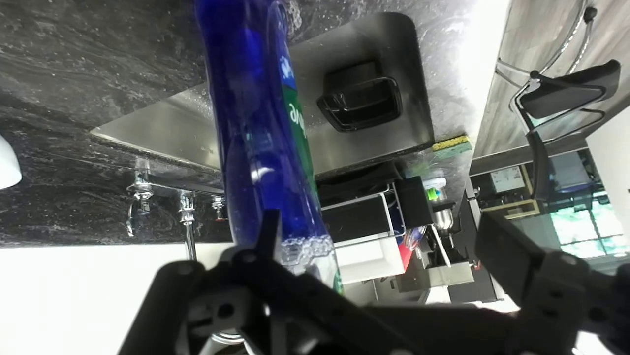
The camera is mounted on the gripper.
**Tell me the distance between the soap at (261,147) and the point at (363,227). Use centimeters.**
65.6 centimeters

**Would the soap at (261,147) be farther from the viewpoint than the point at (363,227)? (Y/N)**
N

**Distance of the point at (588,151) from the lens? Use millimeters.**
4818 millimeters

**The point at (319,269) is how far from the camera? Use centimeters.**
17.9 centimeters

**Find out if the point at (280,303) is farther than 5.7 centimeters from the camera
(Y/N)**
Y

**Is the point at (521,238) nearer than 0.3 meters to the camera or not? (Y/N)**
Y

